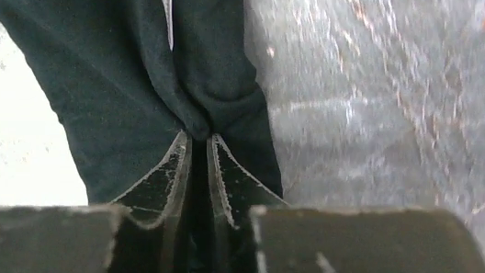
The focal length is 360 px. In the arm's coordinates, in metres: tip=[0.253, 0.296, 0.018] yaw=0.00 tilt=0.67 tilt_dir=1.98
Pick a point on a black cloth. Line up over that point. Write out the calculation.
Black cloth: at (76, 1)
Where the gripper would land: (200, 142)
Offset right in the picture: about -0.052 m
Offset up in the picture: about 0.057 m
Picture right, in the arm's axes = (cos(yaw), sin(yaw)) = (cos(0.00), sin(0.00)) = (1.000, 0.000)
Picture up, in the arm's axes = (-sin(yaw), cos(yaw)) = (0.000, 1.000)
Move = offset right * picture right + offset up * picture up = -0.052 * (1.000, 0.000) + 0.057 * (0.000, 1.000) = (-0.052, 0.057) m
Target = tip + move = (0.253, 0.296) + (-0.052, 0.057) = (0.201, 0.353) m
Length of the move = sqrt((-0.052)^2 + 0.057^2) = 0.077 m
Lined up already (within 0.02 m)? 0.077 >= 0.02, so no
